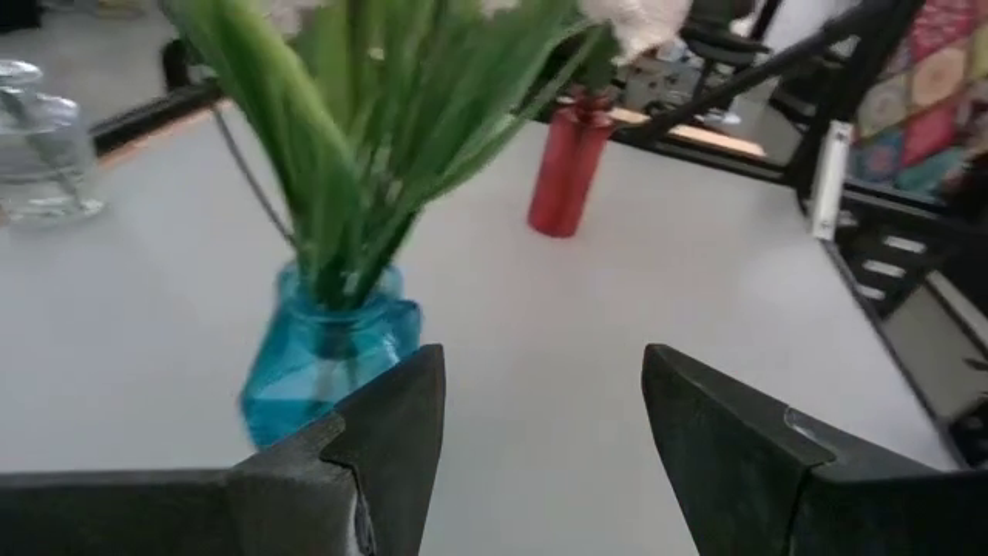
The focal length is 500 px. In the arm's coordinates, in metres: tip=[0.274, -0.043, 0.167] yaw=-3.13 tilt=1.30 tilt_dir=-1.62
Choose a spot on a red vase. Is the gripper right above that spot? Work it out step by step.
Red vase: at (581, 125)
Going straight down, the gripper lands: below the image
Error right in the image ~ 0.069 m
Error up in the image ~ 0.341 m
Image right, in the arm's axes = (cos(yaw), sin(yaw)) = (cos(-3.13), sin(-3.13)) = (-1.000, -0.012)
Image up, in the arm's axes = (-sin(yaw), cos(yaw)) = (0.012, -1.000)
Move = error right * image right + error up * image up = 0.069 * (-1.000, -0.012) + 0.341 * (0.012, -1.000) = (-0.065, -0.342) m
Target = tip + move = (0.274, -0.043) + (-0.065, -0.342) = (0.209, -0.385) m
Distance to move = sqrt((-0.065)**2 + (-0.342)**2) = 0.348 m
Lined up (within 0.02 m)? 0.348 >= 0.02, so no
